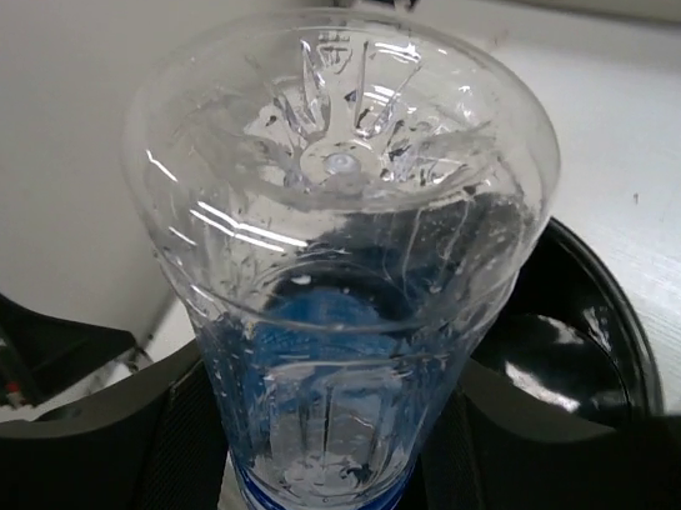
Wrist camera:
What's the range from the camera to the spot at (670, 265)?
1. 0.234 metres 2. 0.827 metres 3. 0.440 metres
Answer:
3
What's the additional depth of the spot at (414, 10) compared with the spot at (644, 175)?
1. 0.483 metres 2. 1.048 metres 3. 0.223 metres 4. 2.270 metres
Answer:
3
depth from camera for the spot at (659, 129)
1. 0.719 metres 2. 0.478 metres 3. 1.081 metres 4. 0.318 metres
Answer:
2
The spot at (475, 380) and the spot at (174, 330): which is further from the camera?
1. the spot at (475, 380) 2. the spot at (174, 330)
Answer:
2
What is the Euclidean distance between the spot at (659, 129) and the spot at (180, 331)?
1. 0.692 metres 2. 0.067 metres 3. 0.146 metres 4. 0.318 metres
Answer:
1
